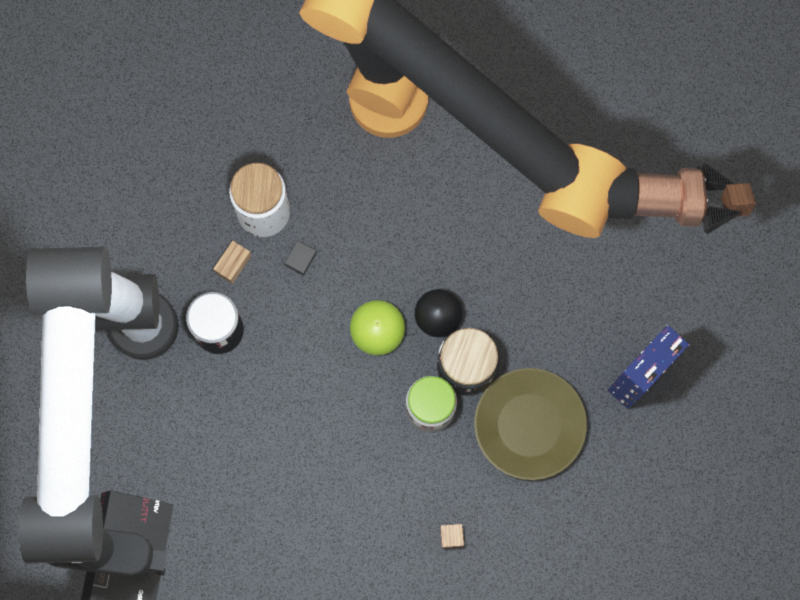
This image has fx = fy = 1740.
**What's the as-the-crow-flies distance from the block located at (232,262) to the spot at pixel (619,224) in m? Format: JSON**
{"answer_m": 0.59}

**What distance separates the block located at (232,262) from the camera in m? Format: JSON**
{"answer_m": 2.59}

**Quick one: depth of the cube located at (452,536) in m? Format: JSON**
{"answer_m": 2.51}

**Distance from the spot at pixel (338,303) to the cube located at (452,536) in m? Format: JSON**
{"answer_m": 0.39}

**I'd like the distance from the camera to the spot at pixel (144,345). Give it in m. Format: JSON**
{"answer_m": 2.56}

